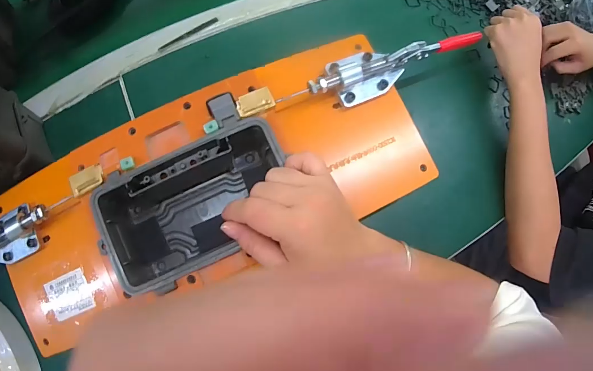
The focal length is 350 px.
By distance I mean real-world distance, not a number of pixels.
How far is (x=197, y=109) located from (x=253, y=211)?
0.376ft

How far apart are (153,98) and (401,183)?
1.042 feet

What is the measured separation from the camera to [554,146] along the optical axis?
482mm

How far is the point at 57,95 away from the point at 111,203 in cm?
21.7

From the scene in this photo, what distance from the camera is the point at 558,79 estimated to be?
19.30 inches

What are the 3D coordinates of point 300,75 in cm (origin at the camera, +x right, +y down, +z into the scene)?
(0.4, -10.8, 33.3)

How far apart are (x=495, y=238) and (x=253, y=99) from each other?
595 millimetres

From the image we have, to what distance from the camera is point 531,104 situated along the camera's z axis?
0.379m

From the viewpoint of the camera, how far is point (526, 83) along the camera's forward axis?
0.377 m

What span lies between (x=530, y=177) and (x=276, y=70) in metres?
0.354

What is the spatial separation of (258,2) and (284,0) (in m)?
0.037

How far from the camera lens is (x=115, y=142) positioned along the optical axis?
28.6cm

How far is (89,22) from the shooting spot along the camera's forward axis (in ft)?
1.292

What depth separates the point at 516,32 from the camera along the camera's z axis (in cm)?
36.6

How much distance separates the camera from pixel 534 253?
387 millimetres

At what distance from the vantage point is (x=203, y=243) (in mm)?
336

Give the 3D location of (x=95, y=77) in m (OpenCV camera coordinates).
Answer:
(-0.268, -0.140, 0.390)

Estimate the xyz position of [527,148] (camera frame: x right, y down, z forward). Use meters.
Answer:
(0.308, -0.048, 0.389)
